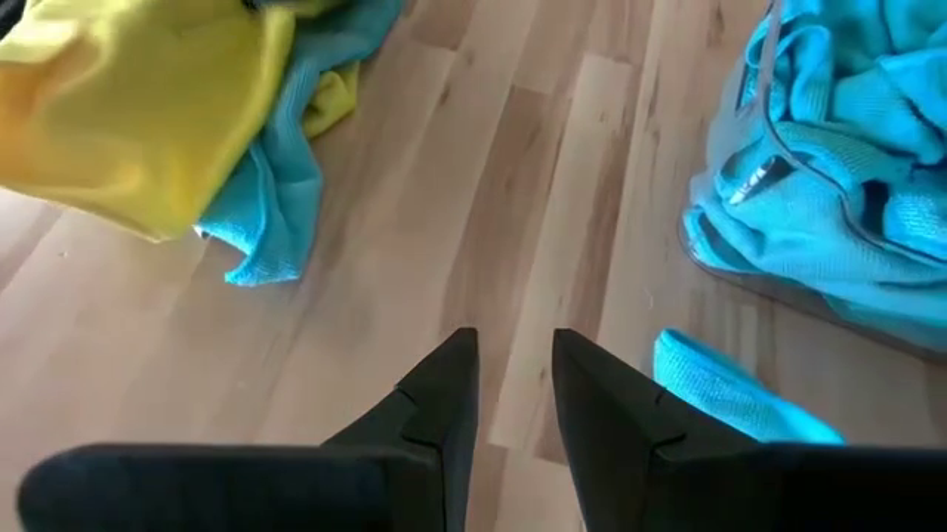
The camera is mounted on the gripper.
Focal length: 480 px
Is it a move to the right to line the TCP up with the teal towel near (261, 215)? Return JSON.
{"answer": false}

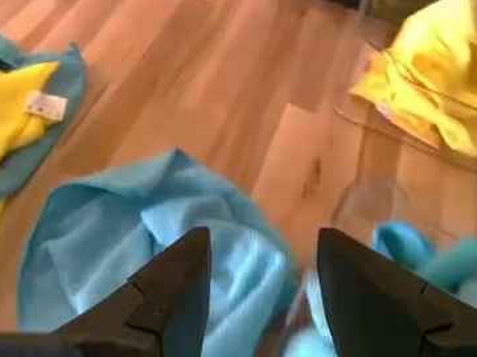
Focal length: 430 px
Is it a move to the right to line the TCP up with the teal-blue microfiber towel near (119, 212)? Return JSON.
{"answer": false}

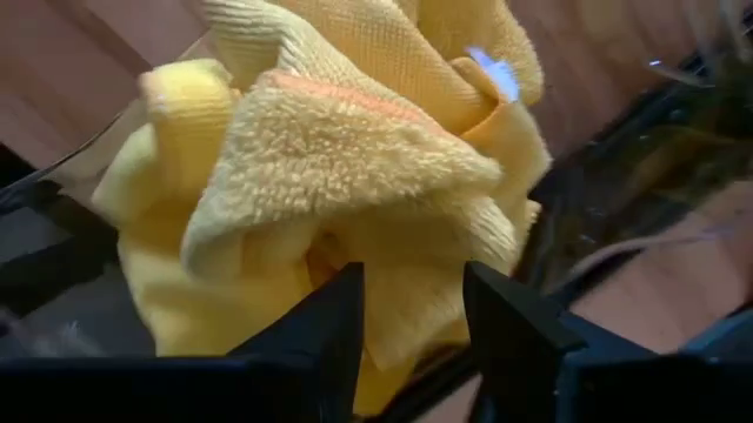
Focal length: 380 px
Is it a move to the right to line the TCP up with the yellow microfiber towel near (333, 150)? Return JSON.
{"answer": false}

